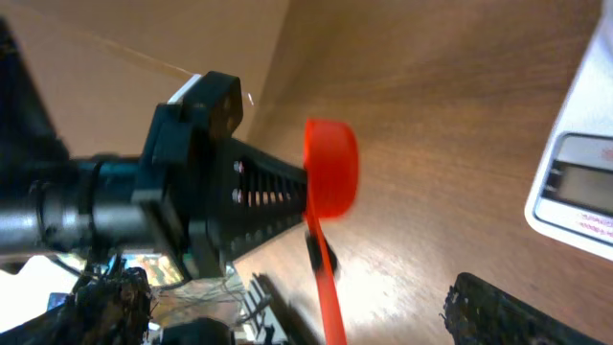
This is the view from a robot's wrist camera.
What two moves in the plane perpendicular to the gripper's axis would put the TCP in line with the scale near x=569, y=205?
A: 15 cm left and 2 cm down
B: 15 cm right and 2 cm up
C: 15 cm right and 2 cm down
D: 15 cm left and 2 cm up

C

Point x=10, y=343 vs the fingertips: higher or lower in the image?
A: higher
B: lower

B

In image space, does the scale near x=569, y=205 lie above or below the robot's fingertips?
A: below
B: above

B

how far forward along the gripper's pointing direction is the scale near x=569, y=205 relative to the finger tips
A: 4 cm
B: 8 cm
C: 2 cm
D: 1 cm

B

